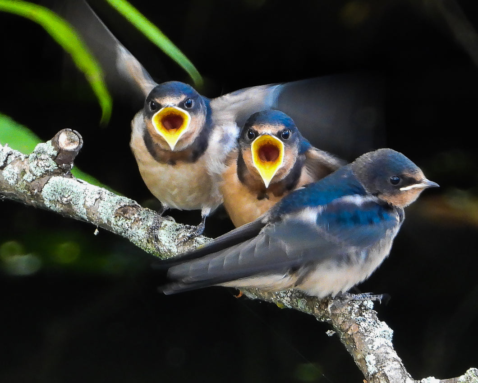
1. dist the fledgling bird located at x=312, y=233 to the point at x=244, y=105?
Looks like 95 mm.
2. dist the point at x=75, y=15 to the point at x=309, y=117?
Looks like 129 mm.
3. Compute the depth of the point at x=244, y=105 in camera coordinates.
The depth is 397 mm.
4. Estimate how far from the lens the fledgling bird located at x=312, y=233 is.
Maybe 325 mm.
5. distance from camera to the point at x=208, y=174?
It's 396 mm away.
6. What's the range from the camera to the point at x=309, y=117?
380 mm.
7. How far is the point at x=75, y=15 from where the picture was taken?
The depth is 414 mm.
